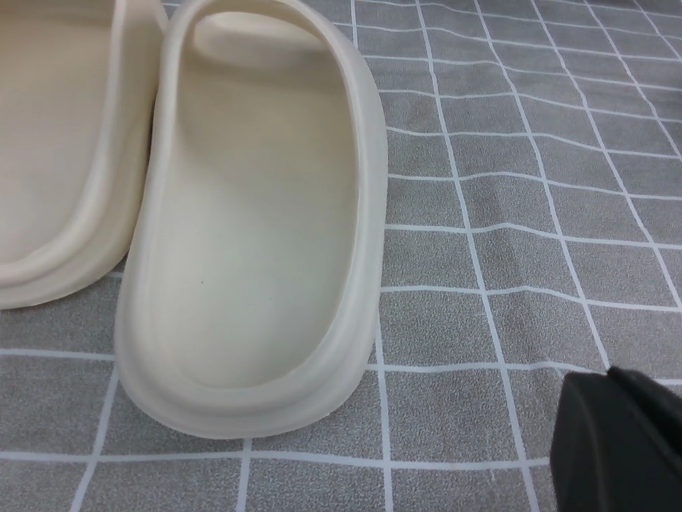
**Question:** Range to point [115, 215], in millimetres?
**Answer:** 244

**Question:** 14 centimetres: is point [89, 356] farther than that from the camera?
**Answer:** yes

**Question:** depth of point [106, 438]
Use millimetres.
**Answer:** 203

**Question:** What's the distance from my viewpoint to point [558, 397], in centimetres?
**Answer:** 23.6

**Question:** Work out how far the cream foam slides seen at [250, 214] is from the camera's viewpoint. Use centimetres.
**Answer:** 26.3

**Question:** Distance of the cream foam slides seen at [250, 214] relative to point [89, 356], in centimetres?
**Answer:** 8.2

